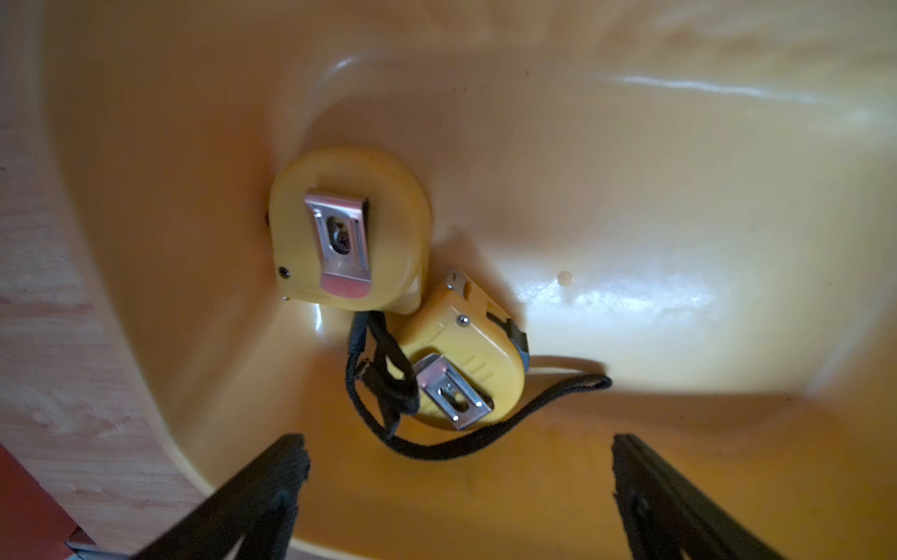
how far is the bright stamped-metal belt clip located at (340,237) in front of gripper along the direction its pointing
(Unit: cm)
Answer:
The bright stamped-metal belt clip located at (340,237) is 3.6 centimetres ahead.
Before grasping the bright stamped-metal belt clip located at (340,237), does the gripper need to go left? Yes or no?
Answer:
yes
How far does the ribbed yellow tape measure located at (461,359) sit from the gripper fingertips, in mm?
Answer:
The fingertips are 30 millimetres from the ribbed yellow tape measure located at (461,359).
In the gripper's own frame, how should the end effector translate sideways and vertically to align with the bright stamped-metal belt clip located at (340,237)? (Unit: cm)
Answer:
To center the bright stamped-metal belt clip located at (340,237) on the tool axis, the gripper moves 3.7 centimetres to the left and 5.1 centimetres up.
